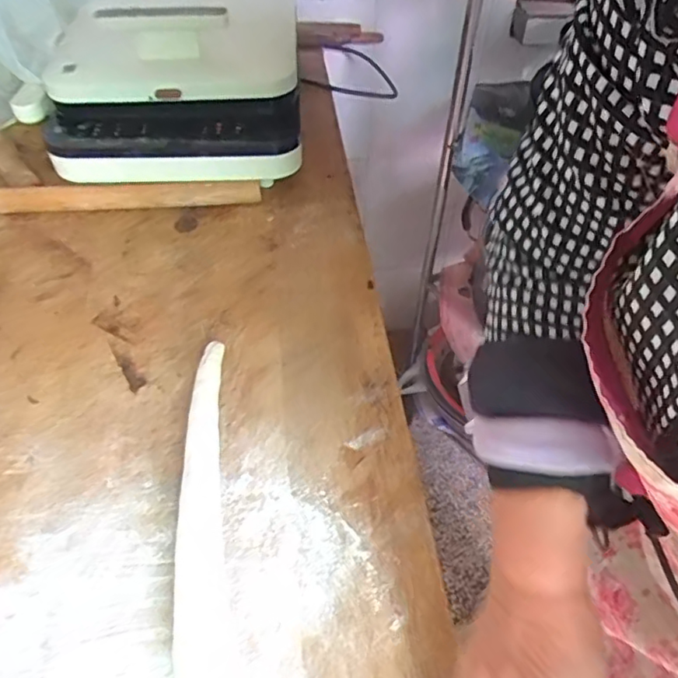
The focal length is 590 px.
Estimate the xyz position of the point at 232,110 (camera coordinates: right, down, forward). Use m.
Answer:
(-0.121, -0.260, 0.681)

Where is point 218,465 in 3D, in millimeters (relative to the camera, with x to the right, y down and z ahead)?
(-97, 101, 481)

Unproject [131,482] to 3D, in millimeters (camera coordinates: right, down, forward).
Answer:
(-163, 113, 475)

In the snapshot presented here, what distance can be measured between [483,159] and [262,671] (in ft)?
2.465

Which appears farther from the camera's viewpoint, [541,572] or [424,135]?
[424,135]

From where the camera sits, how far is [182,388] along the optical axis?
1.759 ft

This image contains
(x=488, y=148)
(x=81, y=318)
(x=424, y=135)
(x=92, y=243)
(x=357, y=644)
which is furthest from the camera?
(x=424, y=135)

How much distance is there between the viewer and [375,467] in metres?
0.475

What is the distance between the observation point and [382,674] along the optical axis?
1.248 ft

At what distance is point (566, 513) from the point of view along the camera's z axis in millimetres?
352

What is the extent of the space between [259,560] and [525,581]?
18.7 centimetres

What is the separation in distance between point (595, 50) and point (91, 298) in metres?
0.518

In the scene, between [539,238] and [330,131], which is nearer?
[539,238]

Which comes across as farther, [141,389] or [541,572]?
[141,389]

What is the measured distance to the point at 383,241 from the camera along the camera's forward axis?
1.381m

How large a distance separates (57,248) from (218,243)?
0.173 metres

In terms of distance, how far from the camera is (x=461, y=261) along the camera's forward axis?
120.3cm

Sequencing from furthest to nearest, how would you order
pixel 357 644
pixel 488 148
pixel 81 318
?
pixel 488 148 → pixel 81 318 → pixel 357 644

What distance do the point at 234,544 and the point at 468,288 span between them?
830 mm

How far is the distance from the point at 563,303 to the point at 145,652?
34.5cm

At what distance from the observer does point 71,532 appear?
1.476 ft

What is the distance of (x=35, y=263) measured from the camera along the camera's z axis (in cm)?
64.6

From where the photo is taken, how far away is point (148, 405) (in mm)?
526
